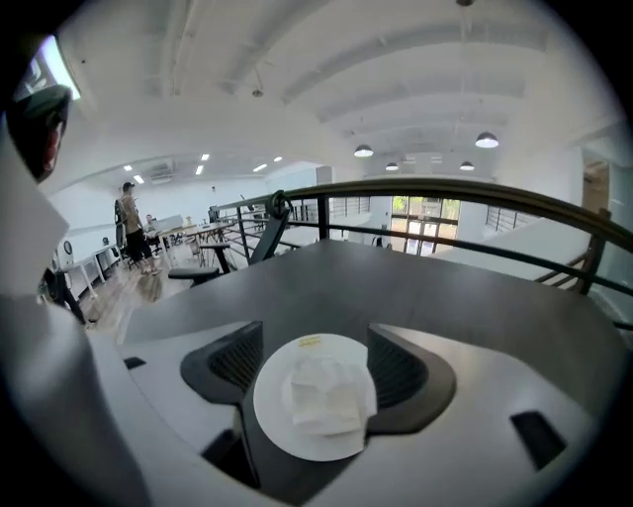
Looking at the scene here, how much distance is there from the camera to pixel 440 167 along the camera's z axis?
4.660m

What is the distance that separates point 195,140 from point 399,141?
6642 millimetres

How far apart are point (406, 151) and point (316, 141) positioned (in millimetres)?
3951

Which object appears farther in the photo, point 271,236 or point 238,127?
point 238,127

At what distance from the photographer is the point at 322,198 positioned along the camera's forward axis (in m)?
0.841

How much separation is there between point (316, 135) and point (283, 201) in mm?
4810

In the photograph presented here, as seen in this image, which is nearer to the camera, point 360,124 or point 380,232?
point 380,232

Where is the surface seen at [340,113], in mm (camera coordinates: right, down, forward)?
(775, -4274, 3643)

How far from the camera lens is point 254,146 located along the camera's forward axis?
10.241 feet

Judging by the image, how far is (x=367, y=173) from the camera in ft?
21.154

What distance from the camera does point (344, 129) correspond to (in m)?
4.468

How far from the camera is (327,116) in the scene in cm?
382.6

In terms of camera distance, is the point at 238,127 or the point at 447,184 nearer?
the point at 447,184

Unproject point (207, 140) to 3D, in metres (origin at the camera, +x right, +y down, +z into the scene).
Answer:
(-2.331, -2.395, 2.360)

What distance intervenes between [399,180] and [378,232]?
9.50 inches

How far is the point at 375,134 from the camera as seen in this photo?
4.532m

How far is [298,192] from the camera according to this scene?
35.63 inches

